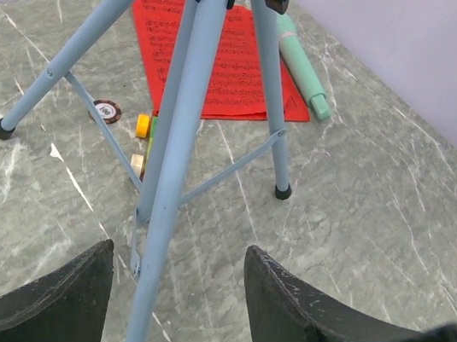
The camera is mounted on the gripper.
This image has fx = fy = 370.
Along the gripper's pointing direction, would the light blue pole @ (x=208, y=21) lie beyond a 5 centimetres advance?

Yes

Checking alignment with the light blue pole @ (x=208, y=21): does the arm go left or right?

Right

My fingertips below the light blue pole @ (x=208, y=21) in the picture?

Yes

